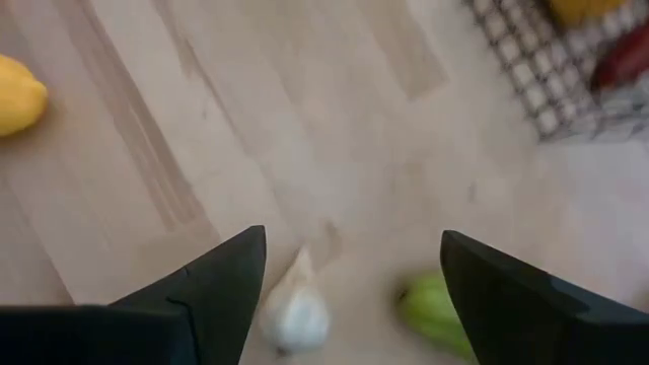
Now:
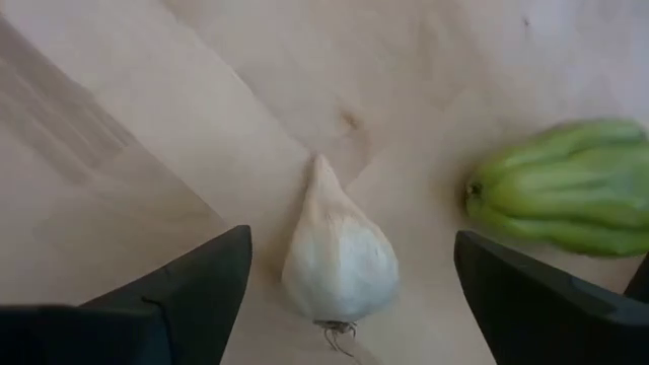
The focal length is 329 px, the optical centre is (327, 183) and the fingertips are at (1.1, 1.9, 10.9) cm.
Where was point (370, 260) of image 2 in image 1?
[307, 315]
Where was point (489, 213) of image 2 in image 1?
[407, 314]
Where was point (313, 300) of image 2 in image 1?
[272, 331]
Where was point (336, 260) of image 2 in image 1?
[288, 307]
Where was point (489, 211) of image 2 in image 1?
[411, 312]
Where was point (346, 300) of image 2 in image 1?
[287, 335]
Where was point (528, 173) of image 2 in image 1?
[437, 293]
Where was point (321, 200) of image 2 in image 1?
[296, 272]
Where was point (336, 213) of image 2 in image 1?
[299, 281]
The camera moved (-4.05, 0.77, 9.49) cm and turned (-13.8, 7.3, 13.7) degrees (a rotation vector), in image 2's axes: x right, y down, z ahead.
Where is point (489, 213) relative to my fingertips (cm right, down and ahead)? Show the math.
Match in image 1: (407, 314)
Lens distortion: small
With the camera's turn undone = (407, 314) rotated by (13.8, -7.3, -13.7) degrees = (378, 212)
Disparity in x = 378 − 489 = -111 px
Pixels from centre = 378 − 327 = 51 px
Depth = (focal length × move right − pixels from centre × move ahead) / disparity = (329 × (-4.05) − 51 × 9.49) / (-111) = (-1332.45 − 483.99) / (-111) = -1816.44 / (-111) = 16.4 cm
Right of the camera = (x − centre x) × depth / focal length = (489 − 327) × 16.4 / 329 = 8.1 cm
Down from the camera = (y − centre y) × depth / focal length = (213 − 183) × 16.4 / 329 = 1.5 cm
Offset = (right, down, depth) − fingertips = (8.1, 1.5, 16.4) − (1.1, 1.9, 10.9) = (7.0, -0.4, 5.5) cm
If I closed now, would that point be between the fingertips? no
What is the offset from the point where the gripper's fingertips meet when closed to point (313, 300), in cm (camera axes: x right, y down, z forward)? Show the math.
Match in image 1: (272, 331)
Lens distortion: small
With the camera's turn undone = (272, 331) rotated by (13.8, -7.3, -13.7) degrees = (260, 259)
Disparity in x = 260 − 313 = -53 px
Pixels from centre = 260 − 327 = -67 px
Depth = (focal length × move right − pixels from centre × move ahead) / disparity = (329 × (-4.05) − (-67) × 9.49) / (-53) = (-1332.45 − (-635.83)) / (-53) = -696.62 / (-53) = 13.1 cm
Right of the camera = (x − centre x) × depth / focal length = (313 − 327) × 13.1 / 329 = -0.6 cm
Down from the camera = (y − centre y) × depth / focal length = (300 − 183) × 13.1 / 329 = 4.7 cm
Offset = (right, down, depth) − fingertips = (-0.6, 4.7, 13.1) − (1.1, 1.9, 10.9) = (-1.7, 2.8, 2.2) cm
If I closed now, would that point be between the fingertips? no
